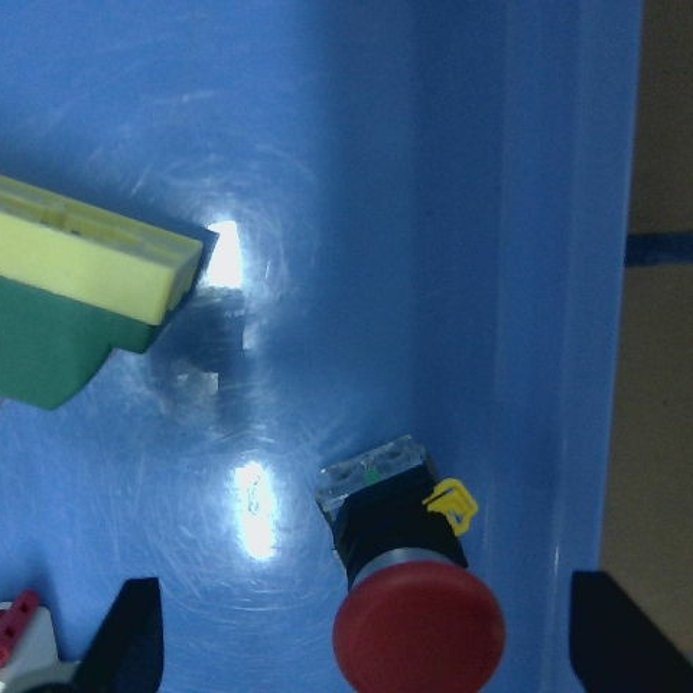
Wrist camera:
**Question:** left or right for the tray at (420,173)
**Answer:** right

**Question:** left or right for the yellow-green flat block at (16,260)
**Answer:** left

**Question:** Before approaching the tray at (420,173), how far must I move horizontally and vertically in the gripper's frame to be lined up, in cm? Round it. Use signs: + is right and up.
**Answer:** [2, 10]

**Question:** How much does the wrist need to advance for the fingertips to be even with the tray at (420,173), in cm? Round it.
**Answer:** 3

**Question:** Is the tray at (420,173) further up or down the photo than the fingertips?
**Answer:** up

